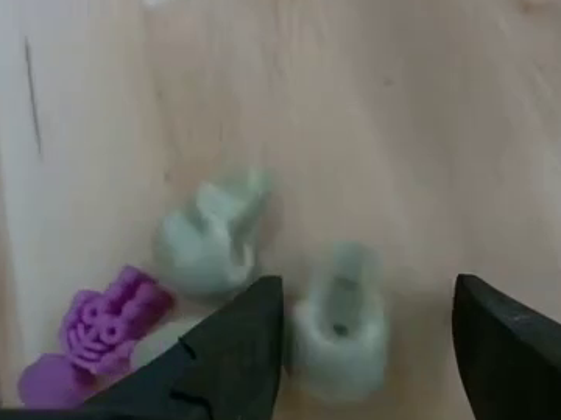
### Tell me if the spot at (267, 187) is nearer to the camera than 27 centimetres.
yes

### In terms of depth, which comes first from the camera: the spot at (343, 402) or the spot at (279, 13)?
The spot at (343, 402), it seems.

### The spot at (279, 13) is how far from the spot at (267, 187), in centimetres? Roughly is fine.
approx 5 centimetres

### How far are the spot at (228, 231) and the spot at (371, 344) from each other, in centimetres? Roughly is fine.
Roughly 4 centimetres.

